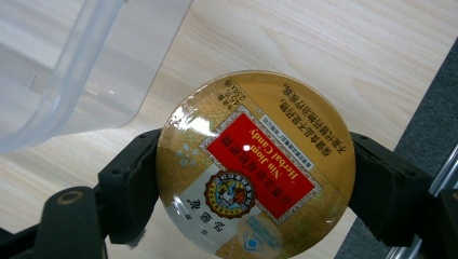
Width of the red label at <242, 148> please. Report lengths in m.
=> 0.014
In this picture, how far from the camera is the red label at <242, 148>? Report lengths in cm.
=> 7.7
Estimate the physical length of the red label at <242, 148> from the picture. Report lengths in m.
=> 0.034
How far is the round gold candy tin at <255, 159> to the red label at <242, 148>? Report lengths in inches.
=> 0.2
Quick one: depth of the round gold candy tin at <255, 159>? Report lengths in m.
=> 0.078
